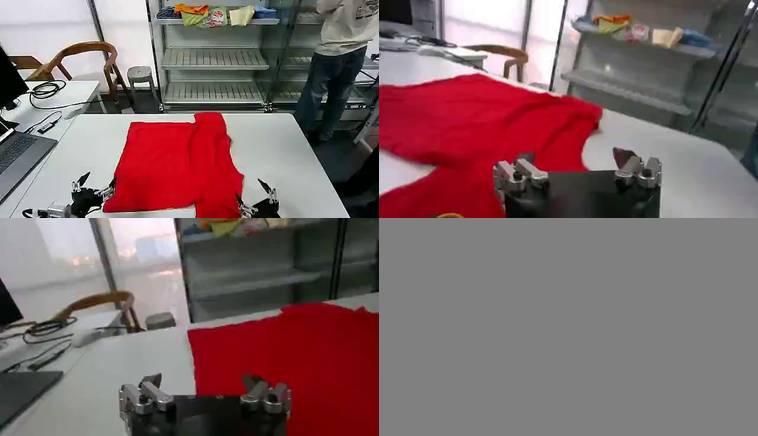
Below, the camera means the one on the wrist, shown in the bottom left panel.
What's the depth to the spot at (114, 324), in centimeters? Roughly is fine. 87 centimeters.
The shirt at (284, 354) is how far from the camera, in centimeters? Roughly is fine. 43 centimeters.
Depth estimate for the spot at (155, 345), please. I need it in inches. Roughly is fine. 23 inches.
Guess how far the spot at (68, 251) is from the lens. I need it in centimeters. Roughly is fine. 176 centimeters.
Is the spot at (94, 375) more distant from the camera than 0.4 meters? Yes.
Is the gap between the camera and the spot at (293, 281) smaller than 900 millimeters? No.
